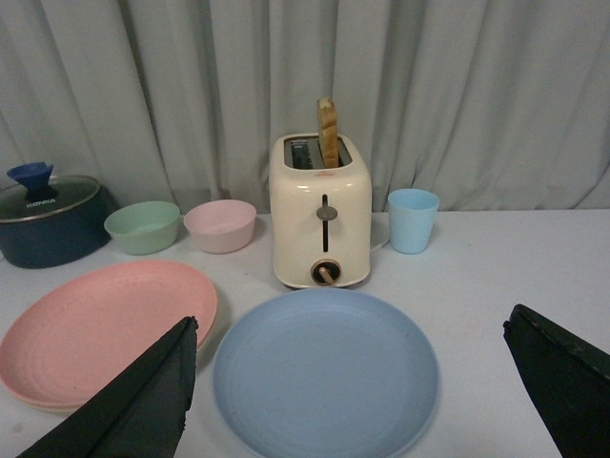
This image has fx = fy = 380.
Q1. Depth estimate for the point at [187, 405], please.
A1. In camera coordinates, the point at [187, 405] has a depth of 94 millimeters.

Q2. Depth of the point at [594, 360] from the viewer?
A2. Along the camera's viewing axis, the point at [594, 360] is 74 millimeters out.

Q3. I'd like to know which is nearer the camera: the point at [28, 303] or the point at [495, 441].
A3. Between the point at [28, 303] and the point at [495, 441], the lens is nearest to the point at [495, 441].

Q4. For the point at [50, 232] and the point at [532, 229], which is farther from the camera?
A4. Between the point at [50, 232] and the point at [532, 229], the object deeper in the scene is the point at [532, 229].

